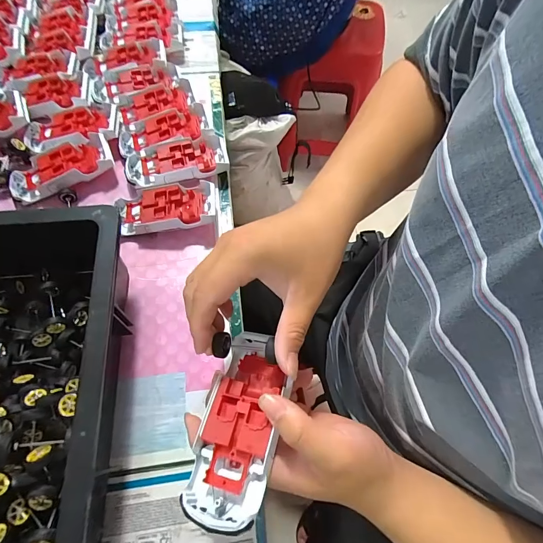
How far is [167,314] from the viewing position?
1.209 feet

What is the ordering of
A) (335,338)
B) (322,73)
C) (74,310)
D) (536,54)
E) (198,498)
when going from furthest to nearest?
(322,73), (335,338), (74,310), (198,498), (536,54)

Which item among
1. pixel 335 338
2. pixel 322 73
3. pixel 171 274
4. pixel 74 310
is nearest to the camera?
pixel 74 310

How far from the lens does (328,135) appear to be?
4.953ft

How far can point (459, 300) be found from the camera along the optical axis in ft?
0.743

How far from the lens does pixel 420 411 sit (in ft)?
0.894

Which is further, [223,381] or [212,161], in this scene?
[212,161]

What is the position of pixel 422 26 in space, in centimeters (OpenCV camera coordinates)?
(86.0, -139.6, 190.1)

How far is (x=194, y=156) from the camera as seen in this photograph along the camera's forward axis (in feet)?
1.452

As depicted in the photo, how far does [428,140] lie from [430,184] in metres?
0.109

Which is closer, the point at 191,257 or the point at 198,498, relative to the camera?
the point at 198,498

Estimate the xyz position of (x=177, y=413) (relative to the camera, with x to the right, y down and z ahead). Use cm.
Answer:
(-9.2, 13.9, 32.8)

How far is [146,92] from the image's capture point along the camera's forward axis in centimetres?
46.9

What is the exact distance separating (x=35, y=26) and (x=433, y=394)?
755mm

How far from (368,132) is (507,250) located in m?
0.176

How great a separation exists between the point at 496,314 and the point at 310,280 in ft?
0.389

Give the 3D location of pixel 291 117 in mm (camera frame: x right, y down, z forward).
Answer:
(54, -410, 888)

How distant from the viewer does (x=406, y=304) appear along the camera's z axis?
27.6 centimetres

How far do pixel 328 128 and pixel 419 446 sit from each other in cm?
143.5

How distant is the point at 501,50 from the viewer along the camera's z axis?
7.90 inches

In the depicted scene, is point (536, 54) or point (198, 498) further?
point (198, 498)

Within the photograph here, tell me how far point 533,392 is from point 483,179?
5.05 inches

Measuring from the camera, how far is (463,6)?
0.854 ft
